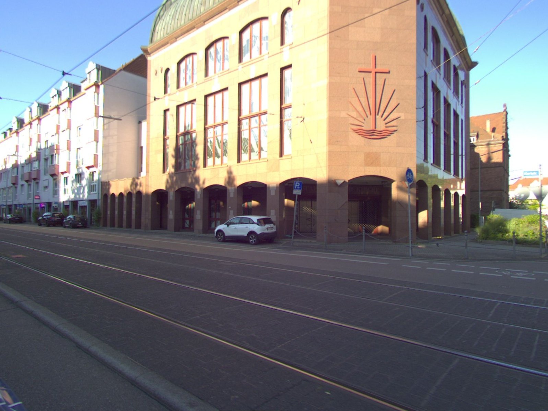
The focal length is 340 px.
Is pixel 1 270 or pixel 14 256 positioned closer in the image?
pixel 1 270

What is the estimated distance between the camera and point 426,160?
22.1 meters

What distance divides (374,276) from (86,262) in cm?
1024

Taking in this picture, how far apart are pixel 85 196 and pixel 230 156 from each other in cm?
2494

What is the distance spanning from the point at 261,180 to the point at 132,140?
25.2m

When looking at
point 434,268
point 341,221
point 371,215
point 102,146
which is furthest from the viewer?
point 102,146

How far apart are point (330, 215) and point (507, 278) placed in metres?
8.50

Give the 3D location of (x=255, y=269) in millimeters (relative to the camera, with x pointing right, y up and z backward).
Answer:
(-660, -2204, -12088)

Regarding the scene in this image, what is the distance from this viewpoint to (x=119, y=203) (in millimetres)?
34441

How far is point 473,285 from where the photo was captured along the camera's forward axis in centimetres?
986

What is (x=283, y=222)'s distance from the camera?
21112 millimetres

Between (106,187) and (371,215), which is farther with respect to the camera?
(106,187)

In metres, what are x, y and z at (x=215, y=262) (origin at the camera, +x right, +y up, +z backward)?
(-2.44, -2.31, -14.22)

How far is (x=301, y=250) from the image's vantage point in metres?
19.4

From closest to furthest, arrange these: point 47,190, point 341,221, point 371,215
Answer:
point 341,221 → point 371,215 → point 47,190

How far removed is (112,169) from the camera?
38.1 meters

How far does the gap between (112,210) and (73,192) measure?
34.1 ft

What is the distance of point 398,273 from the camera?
12.0 meters

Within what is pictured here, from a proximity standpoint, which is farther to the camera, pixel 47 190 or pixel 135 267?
pixel 47 190

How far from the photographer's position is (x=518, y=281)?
1072 cm

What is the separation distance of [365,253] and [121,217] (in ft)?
86.9

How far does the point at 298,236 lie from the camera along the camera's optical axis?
26.6 m

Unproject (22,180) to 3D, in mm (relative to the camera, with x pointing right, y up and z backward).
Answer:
(-43392, 4141, -57039)
